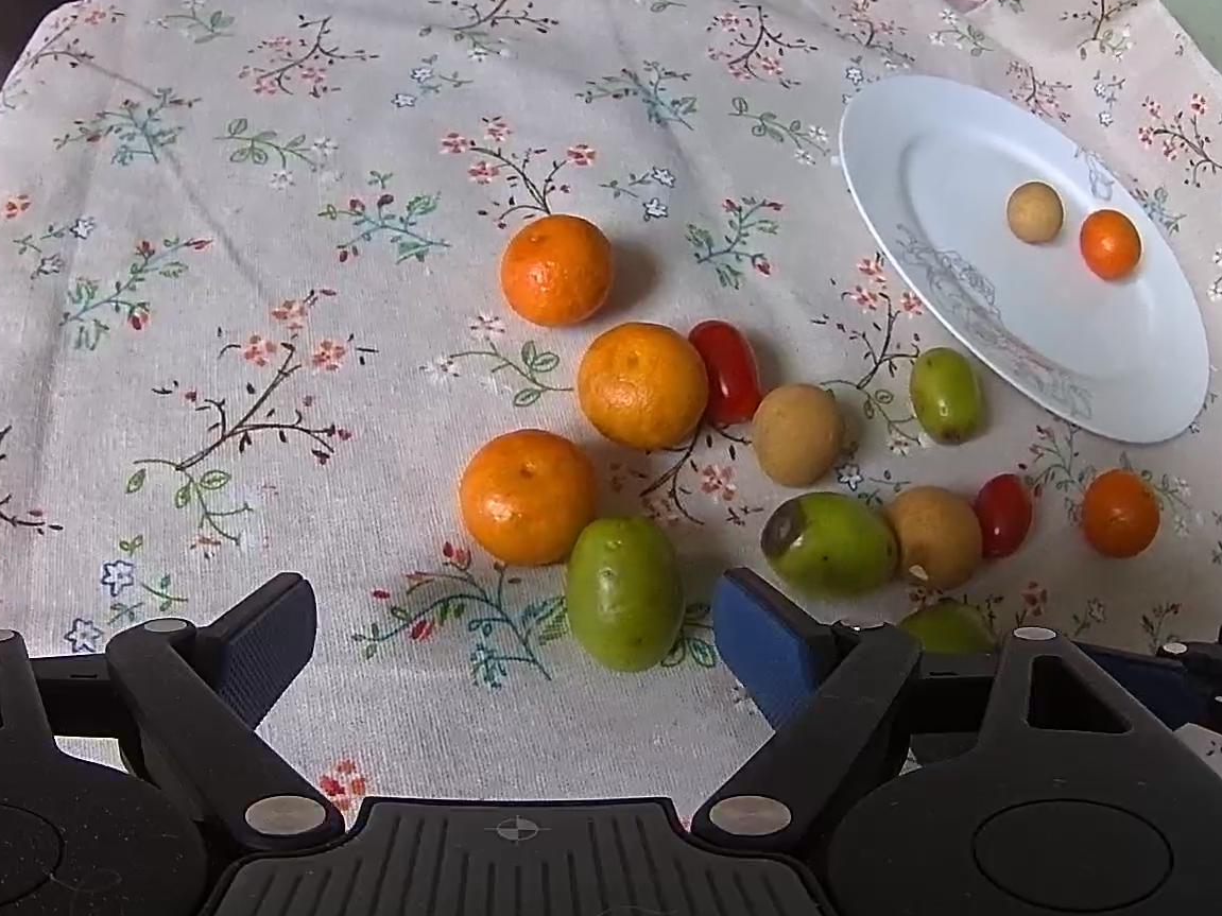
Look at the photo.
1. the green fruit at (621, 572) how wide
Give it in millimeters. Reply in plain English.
27 mm wide.
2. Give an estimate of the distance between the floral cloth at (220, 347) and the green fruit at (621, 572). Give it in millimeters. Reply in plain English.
132 mm
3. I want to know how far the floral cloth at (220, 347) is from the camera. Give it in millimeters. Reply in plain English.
The camera is 220 mm from the floral cloth at (220, 347).
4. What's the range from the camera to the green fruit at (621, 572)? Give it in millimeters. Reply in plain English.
About 171 mm from the camera.
